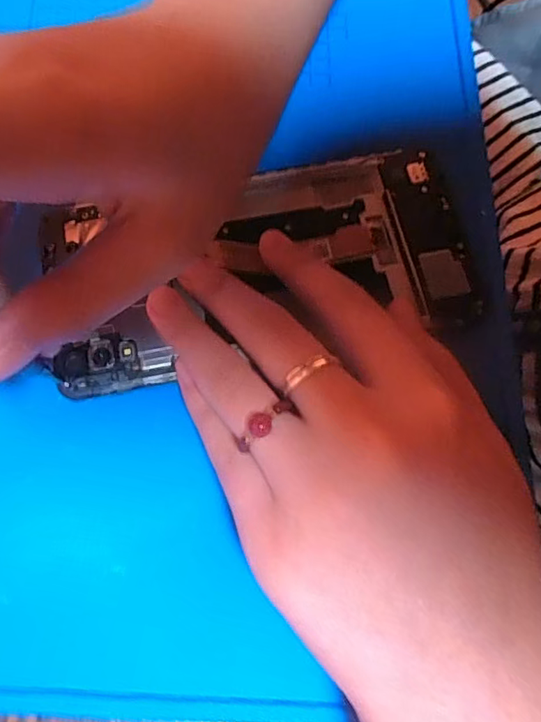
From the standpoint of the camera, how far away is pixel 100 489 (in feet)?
0.578

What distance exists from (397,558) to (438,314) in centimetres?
9.0

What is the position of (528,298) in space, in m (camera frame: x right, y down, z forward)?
(0.174, -0.047, 0.401)

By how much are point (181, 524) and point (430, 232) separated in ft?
0.437

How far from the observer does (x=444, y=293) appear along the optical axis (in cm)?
19.5

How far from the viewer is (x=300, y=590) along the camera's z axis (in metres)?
0.140

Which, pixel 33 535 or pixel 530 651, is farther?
pixel 33 535

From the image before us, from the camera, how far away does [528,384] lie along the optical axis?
1.306 feet

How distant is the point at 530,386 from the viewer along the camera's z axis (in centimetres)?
39.8

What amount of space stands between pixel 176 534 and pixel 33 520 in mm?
46

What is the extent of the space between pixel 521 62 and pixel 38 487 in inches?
21.48

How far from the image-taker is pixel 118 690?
0.529 ft

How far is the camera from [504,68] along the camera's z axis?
0.498 metres

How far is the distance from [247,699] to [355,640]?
0.049 m

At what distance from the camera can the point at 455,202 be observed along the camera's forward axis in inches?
8.02

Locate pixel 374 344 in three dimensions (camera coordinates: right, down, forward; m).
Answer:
(0.027, -0.006, 0.158)

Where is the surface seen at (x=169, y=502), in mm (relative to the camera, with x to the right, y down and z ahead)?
(-35, 45, 179)

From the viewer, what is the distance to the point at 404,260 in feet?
0.647

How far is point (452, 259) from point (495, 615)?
0.364 ft
